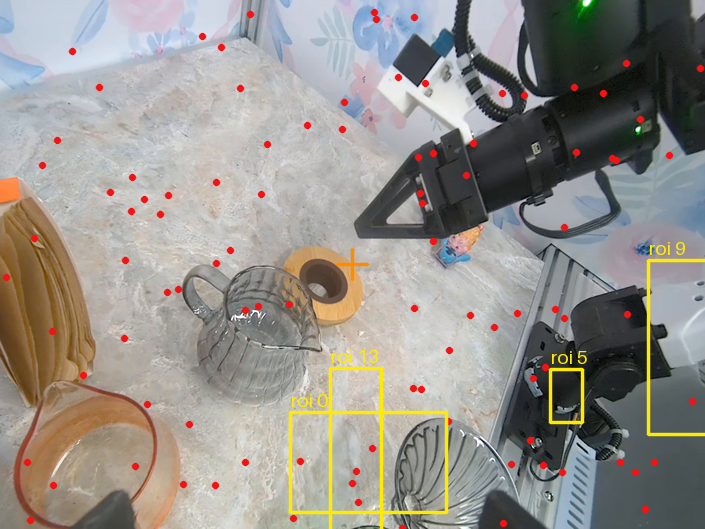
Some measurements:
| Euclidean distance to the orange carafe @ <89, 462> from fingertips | 27 cm |
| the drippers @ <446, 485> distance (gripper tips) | 30 cm |
